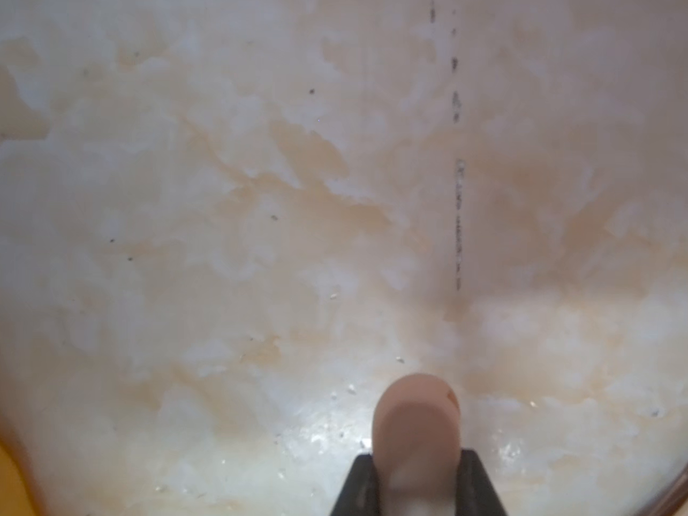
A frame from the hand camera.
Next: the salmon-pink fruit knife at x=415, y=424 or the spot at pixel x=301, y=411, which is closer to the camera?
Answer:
The salmon-pink fruit knife at x=415, y=424.
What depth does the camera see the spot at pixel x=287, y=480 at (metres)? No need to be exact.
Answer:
I'd say 0.16 m.
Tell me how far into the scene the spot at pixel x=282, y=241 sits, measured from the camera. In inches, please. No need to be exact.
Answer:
5 in.
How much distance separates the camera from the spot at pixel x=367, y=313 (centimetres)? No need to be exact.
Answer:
14 cm or so.
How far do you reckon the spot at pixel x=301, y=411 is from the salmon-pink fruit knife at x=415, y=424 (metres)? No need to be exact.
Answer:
approx 0.07 m
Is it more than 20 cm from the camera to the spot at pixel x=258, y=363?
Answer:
No.
